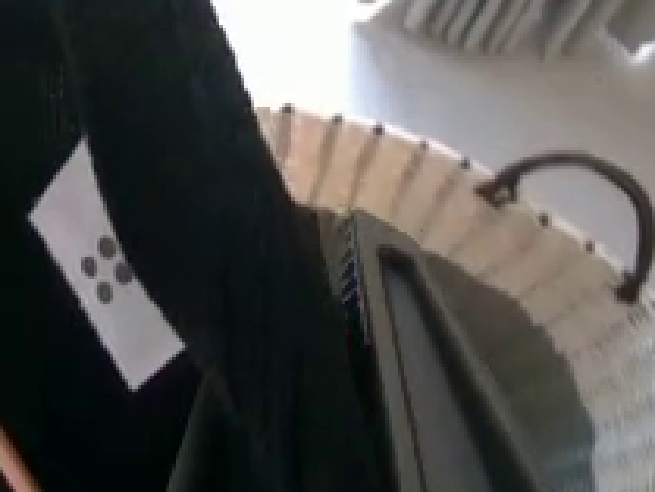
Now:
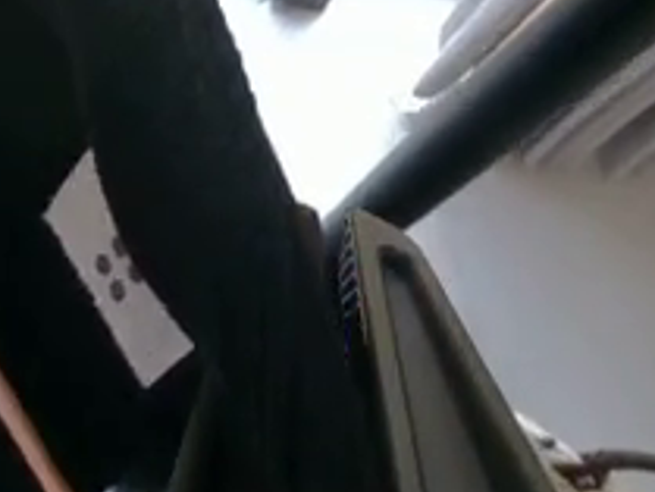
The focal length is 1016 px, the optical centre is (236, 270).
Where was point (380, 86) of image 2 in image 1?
[322, 1]
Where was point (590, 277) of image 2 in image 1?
[539, 149]
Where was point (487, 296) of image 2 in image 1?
hidden
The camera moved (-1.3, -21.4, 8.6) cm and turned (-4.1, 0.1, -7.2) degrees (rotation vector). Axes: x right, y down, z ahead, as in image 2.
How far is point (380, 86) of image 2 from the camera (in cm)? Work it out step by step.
In image 1: (322, 1)
Lens distortion: small
Without the rotation = (322, 1) rotated by (4.1, -0.1, 7.2) degrees = (360, -65)
Disparity in y = -65 - 86 = -151 px
Pixels from centre = -65 - 270 = -335 px
Depth = (focal length * move down - pixels from centre * move ahead) / disparity = (1016 * (-21.4) - (-335) * 8.6) / (-151) = (-21742.4 - (-2881)) / (-151) = -18861.4 / (-151) = 124.9 cm
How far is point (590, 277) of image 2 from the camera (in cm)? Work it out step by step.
In image 1: (539, 149)
Lens distortion: small
Without the rotation = (539, 149) rotated by (4.1, -0.1, 7.2) degrees = (558, 114)
Disparity in y = 114 - 277 = -163 px
Pixels from centre = 114 - 270 = -156 px
Depth = (focal length * move down - pixels from centre * move ahead) / disparity = (1016 * (-21.4) - (-156) * 8.6) / (-163) = (-21742.4 - (-1341.6)) / (-163) = -20400.8 / (-163) = 125.2 cm
